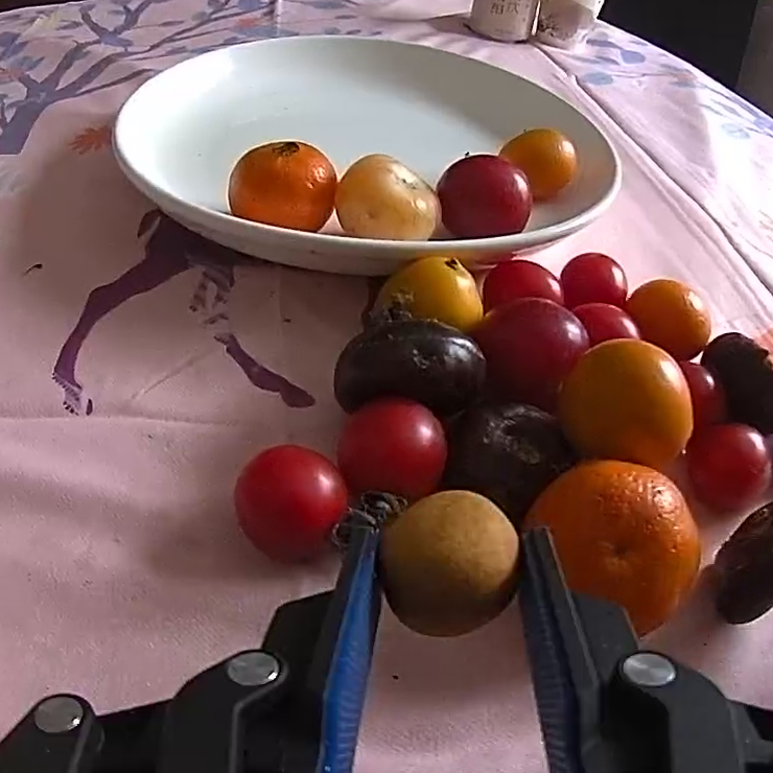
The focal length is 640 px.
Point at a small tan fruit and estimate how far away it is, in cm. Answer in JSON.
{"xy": [448, 562], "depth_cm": 11.0}
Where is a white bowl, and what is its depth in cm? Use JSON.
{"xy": [206, 122], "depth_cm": 31.7}
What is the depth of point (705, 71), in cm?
145.6
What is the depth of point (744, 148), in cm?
46.0
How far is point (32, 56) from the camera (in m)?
0.415
